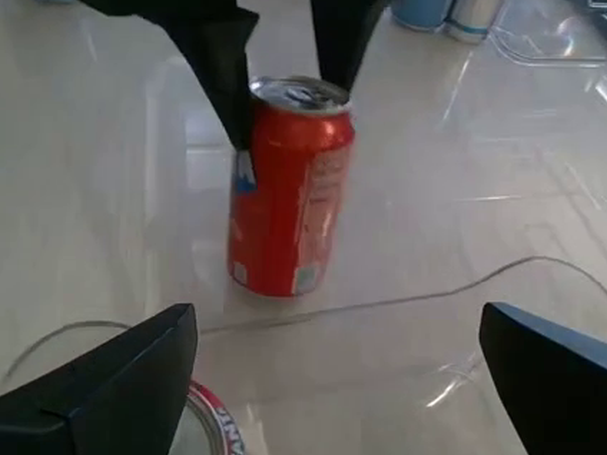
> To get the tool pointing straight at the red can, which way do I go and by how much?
left by 1.6 cm, up by 0.7 cm
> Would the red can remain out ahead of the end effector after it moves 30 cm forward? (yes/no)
no
